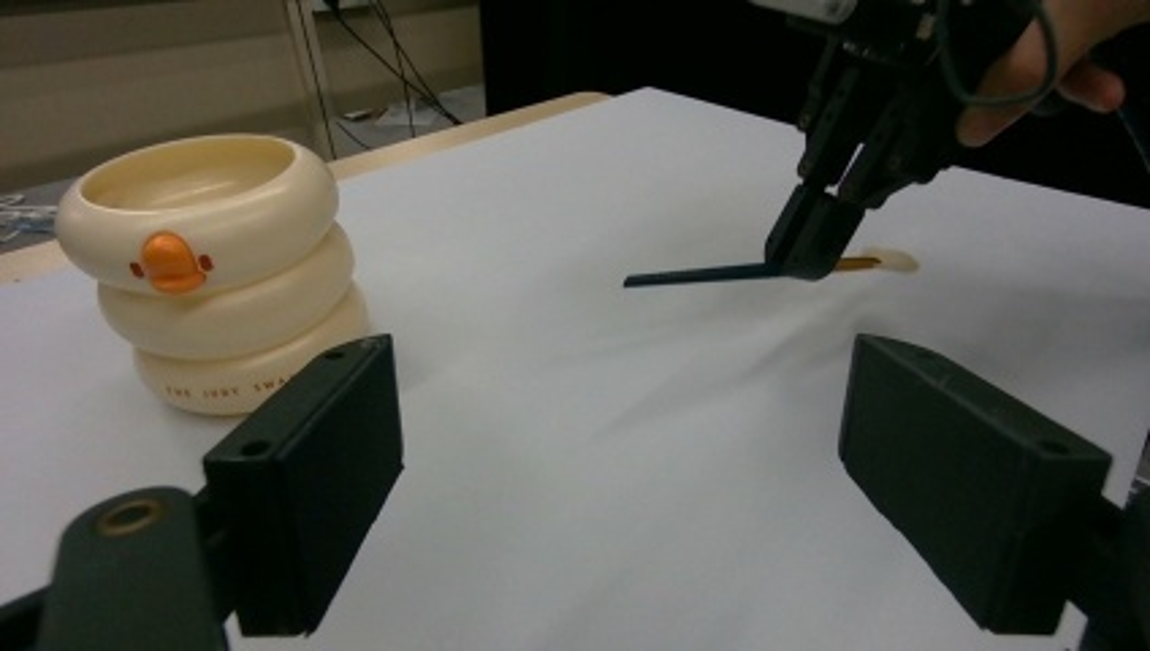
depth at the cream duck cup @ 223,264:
21 cm
